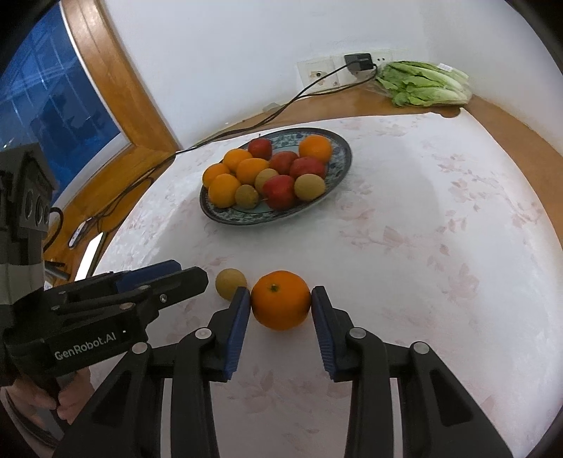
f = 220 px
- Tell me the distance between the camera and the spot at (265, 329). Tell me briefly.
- About 14 cm from the camera.
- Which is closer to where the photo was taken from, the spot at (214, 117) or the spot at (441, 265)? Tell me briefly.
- Looks like the spot at (441, 265).
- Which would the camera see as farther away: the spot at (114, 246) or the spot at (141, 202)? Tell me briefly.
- The more distant is the spot at (141, 202).
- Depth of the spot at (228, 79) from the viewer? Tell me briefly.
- About 38 cm.
